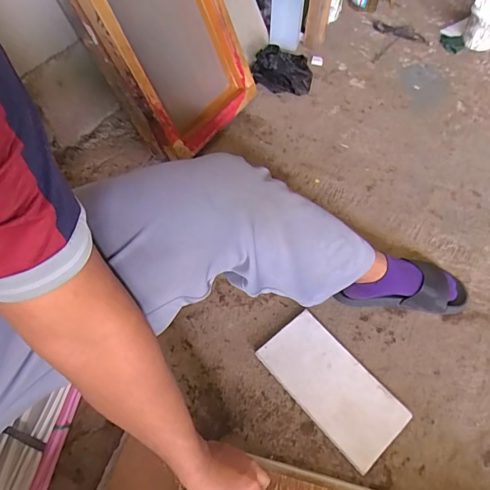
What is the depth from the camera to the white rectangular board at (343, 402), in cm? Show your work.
Edge pixels: (282, 328), (389, 446)
Actual span across the line of sight: about 29.4 cm
Apparent span = sqrt((389 - 282)^2 + (446 - 328)^2) = 159 px
Focal length: about 380 px
Depth = focal length * actual span / apparent span = 380 * 29.4 / 159 = 70.3 cm
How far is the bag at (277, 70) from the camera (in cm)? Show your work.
Edge pixels: (250, 71), (311, 71)
Actual span across the line of sight: about 18.8 cm
Apparent span = 311 - 250 = 61 px
Depth = focal length * actual span / apparent span = 380 * 18.8 / 61 = 117.1 cm
